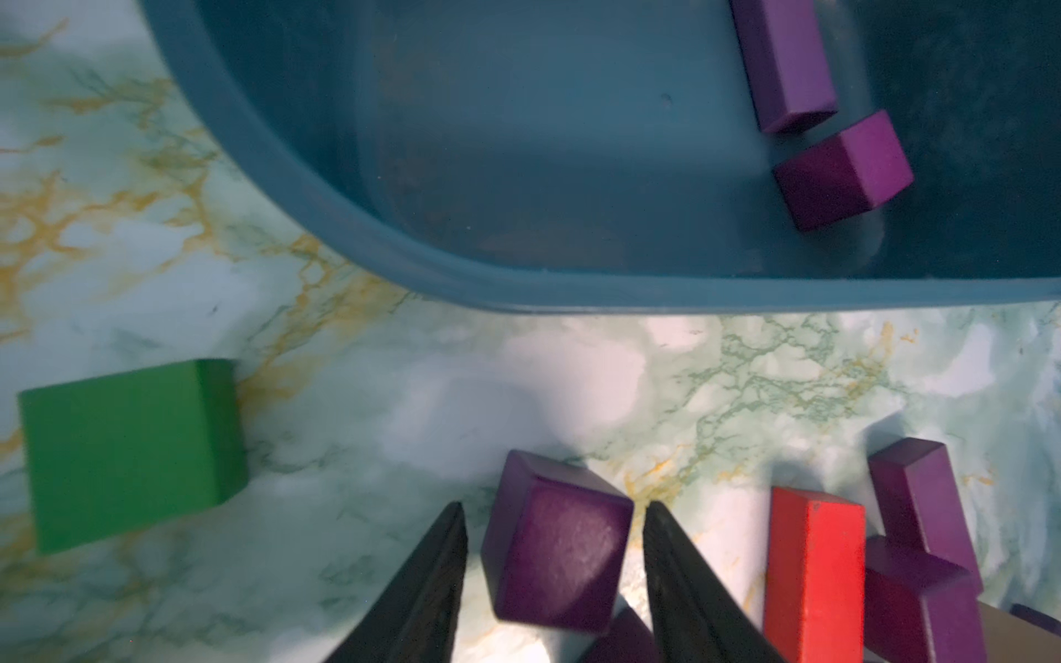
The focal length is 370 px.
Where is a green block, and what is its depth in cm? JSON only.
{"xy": [134, 440], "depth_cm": 7.6}
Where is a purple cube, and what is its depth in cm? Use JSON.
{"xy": [845, 175], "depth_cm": 13.7}
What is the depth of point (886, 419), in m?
0.170
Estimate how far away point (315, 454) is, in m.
0.099
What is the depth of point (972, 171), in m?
0.146
